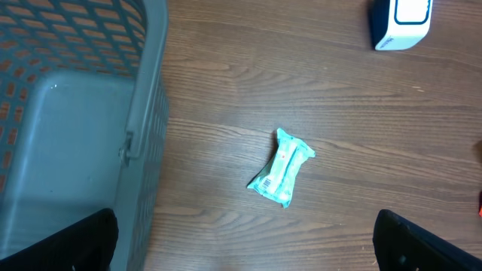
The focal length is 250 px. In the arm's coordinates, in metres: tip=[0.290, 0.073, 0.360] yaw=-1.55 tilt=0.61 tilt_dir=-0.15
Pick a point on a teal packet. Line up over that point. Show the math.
Teal packet: pixel (273, 181)
Where the gripper would land: (218, 182)
Error right in the image ~ 0.099 m
Error up in the image ~ 0.004 m
Image right, in the arm's axes = (cos(yaw), sin(yaw)) = (cos(-1.55), sin(-1.55)) = (0.021, -1.000)
Image up, in the arm's axes = (-sin(yaw), cos(yaw)) = (1.000, 0.021)
Move = error right * image right + error up * image up = 0.099 * (0.021, -1.000) + 0.004 * (1.000, 0.021) = (0.006, -0.099) m
New position = tip + move = (0.290, 0.073) + (0.006, -0.099) = (0.296, -0.026) m
Distance to move = sqrt(0.006**2 + (-0.099)**2) = 0.099 m
Already lined up (within 0.02 m)? 0.099 >= 0.02, so no
